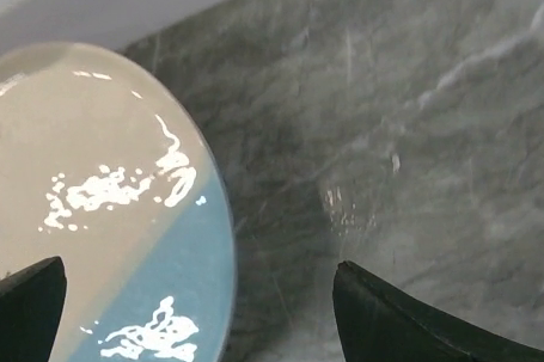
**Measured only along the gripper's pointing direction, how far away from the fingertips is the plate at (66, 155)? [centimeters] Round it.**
About 9 cm.

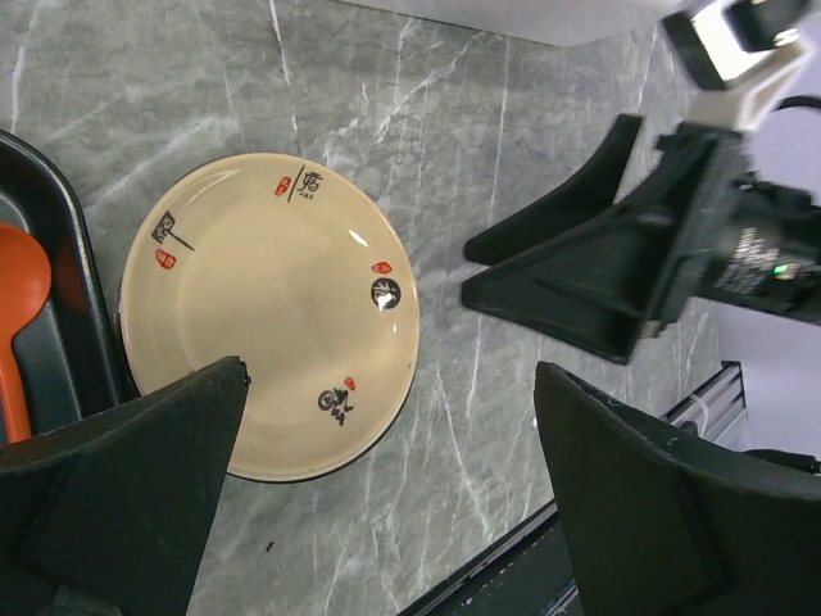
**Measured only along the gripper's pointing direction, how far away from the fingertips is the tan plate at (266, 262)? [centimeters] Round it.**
About 9 cm.

